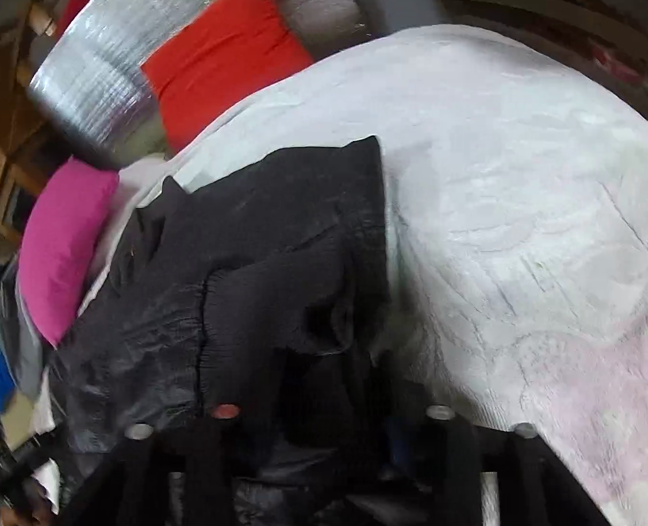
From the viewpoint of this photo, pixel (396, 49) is 13 inches away.
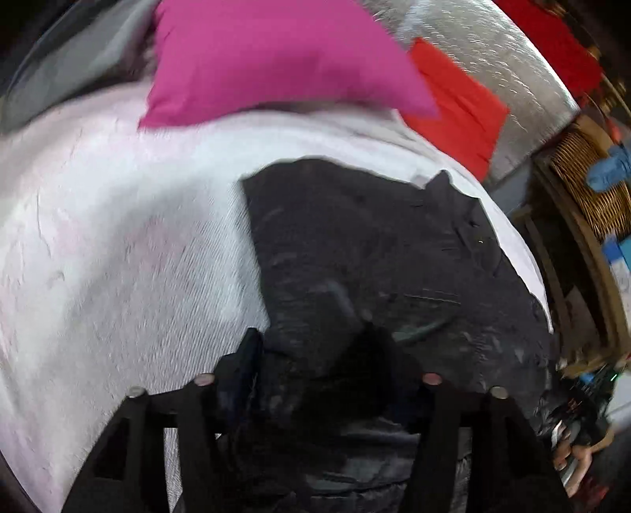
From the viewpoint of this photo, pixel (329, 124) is 11 inches away.
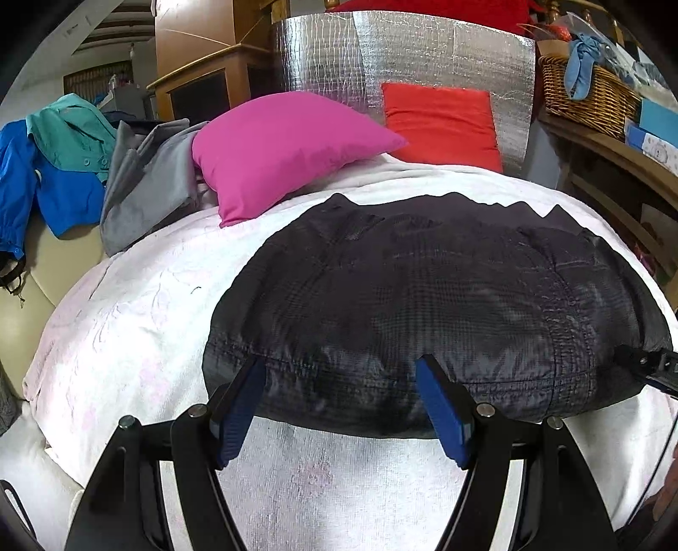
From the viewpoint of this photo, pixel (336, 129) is 17 inches away.
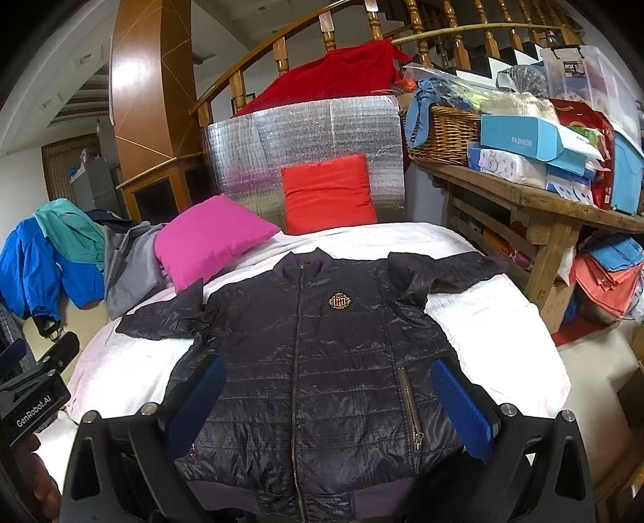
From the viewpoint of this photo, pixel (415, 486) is 9 inches away.
